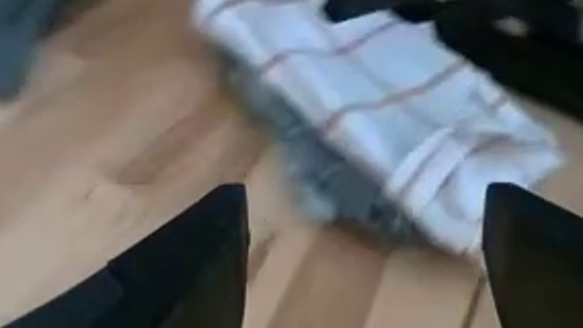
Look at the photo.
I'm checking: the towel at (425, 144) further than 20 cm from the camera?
yes
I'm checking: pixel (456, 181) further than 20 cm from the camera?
yes
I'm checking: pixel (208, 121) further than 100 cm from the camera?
no
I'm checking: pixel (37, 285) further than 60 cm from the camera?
no
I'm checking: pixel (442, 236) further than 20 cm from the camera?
yes
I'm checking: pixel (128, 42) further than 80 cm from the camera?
no
